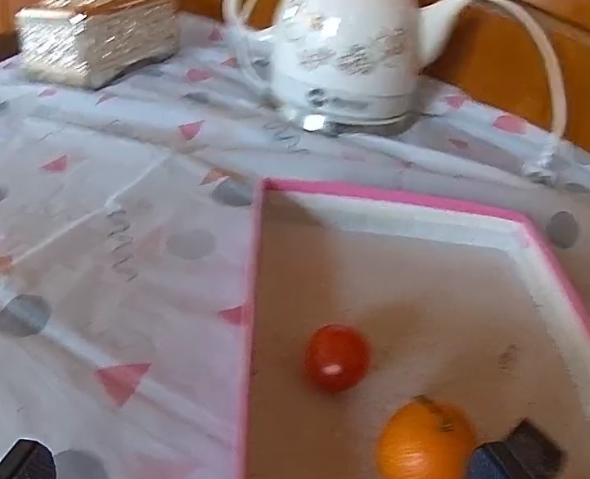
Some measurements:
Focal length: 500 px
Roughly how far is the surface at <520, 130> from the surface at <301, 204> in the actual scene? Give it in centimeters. Approximately 32.2 centimetres.
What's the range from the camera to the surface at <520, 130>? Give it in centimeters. 50.6 centimetres, roughly.
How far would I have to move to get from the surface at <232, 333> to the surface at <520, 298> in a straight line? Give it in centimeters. That's roughly 18.4 centimetres.
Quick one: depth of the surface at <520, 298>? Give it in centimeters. The surface at <520, 298> sits about 29.8 centimetres away.
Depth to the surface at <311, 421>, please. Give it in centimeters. 20.5 centimetres.
